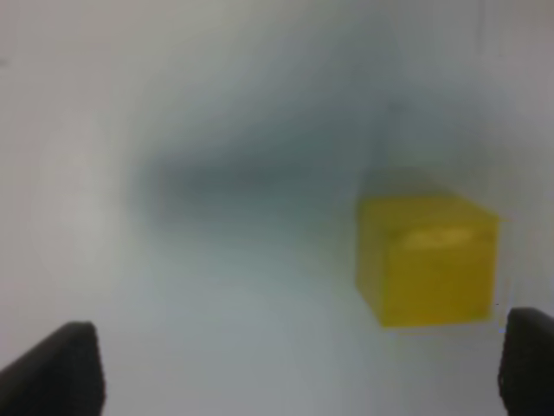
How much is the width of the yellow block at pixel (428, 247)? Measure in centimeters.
The yellow block at pixel (428, 247) is roughly 5 centimeters across.
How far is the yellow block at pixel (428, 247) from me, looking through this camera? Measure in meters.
In this image, the depth of the yellow block at pixel (428, 247) is roughly 0.19 meters.
